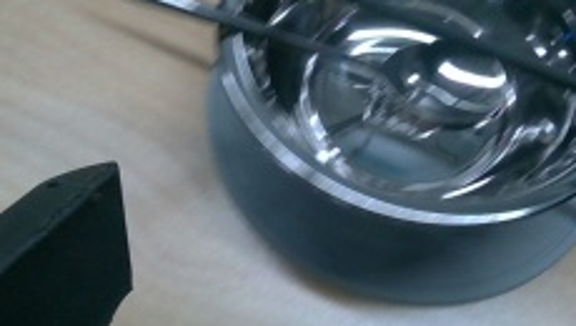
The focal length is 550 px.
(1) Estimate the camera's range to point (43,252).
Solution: Approximately 7.0 cm.
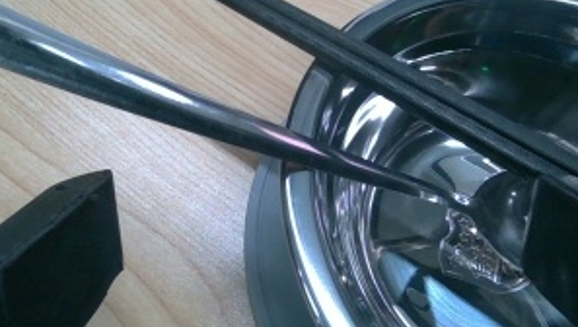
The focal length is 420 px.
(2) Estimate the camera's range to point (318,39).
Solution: Approximately 10.9 cm.
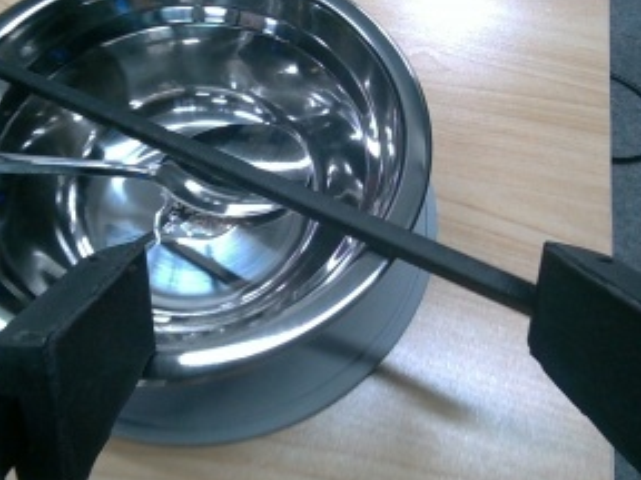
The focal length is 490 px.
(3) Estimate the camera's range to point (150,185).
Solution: Approximately 16.4 cm.
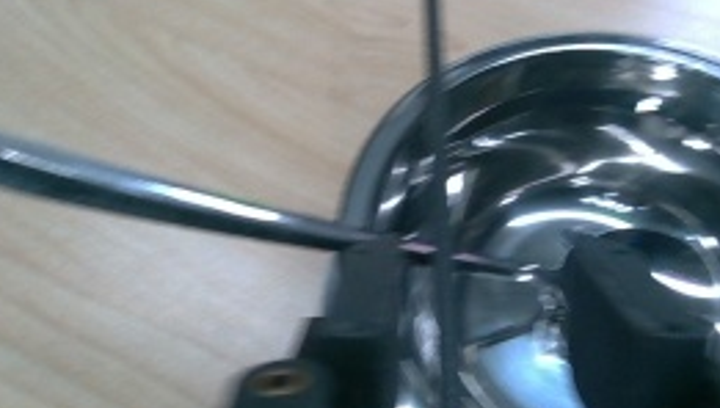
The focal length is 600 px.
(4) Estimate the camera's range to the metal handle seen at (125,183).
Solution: Approximately 10.6 cm.
